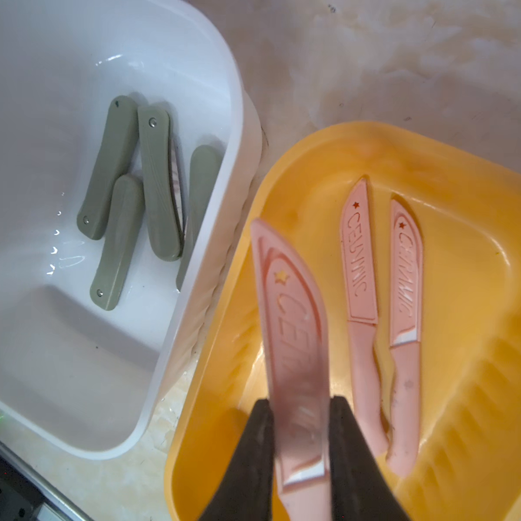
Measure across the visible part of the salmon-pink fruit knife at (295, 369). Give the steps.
True size ≈ 2.0 cm
Edge pixels: (266, 372), (329, 366)
Size in pixels = √((329 − 266)² + (372 − 366)²) = 63 px
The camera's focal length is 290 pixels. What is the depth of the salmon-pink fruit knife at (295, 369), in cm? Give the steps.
Distance from the camera = focal length × true size / size in pixels = 290 × 2.0 / 63 = 9.2 cm
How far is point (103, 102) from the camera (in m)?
0.217
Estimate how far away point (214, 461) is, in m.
0.219
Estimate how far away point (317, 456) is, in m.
0.092
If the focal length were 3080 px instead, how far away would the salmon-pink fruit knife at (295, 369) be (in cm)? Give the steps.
Distance from the camera = focal length × true size / size in pixels = 3080 × 2.0 / 63 = 97.8 cm
